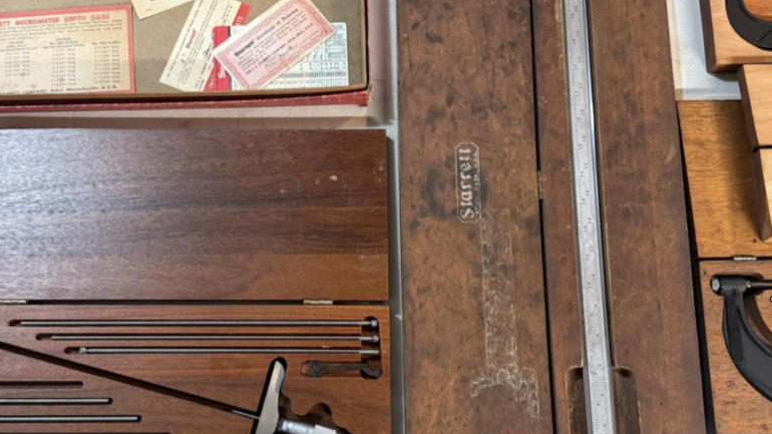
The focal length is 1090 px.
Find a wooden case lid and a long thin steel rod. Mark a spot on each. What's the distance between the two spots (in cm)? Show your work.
Wooden case lid: at (169, 215), depth ≈ 100.4 cm
Long thin steel rod: at (196, 322), depth ≈ 98.7 cm
Gap across the image ≈ 10.2 cm
Depth gap = 100.4 − 98.7 = 1.7 cm
Distance = √(gap across the image² + depth gap²) = √(10.2² + 1.7²) = 10.3 cm
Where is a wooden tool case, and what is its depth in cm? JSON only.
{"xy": [530, 225], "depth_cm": 98.1}
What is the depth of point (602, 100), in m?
1.000
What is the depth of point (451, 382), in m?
0.960
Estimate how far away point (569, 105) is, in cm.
100.1
